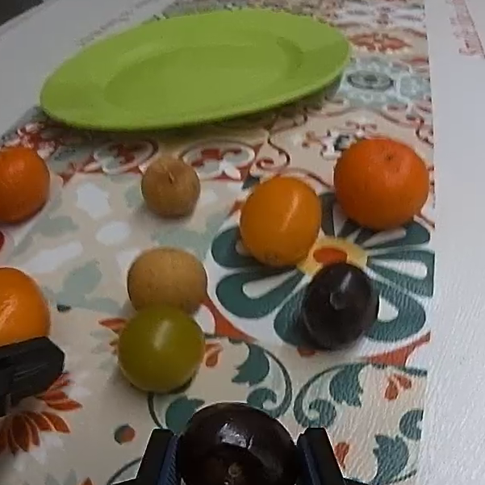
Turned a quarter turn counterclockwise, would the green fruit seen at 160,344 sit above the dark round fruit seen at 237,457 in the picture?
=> No
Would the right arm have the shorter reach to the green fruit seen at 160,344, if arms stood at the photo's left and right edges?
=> No
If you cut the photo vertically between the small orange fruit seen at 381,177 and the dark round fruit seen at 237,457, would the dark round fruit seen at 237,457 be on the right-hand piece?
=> No
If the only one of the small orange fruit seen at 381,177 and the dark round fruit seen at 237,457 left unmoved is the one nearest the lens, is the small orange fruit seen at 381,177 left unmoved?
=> No
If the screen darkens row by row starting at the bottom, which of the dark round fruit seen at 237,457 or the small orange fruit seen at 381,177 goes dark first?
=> The dark round fruit
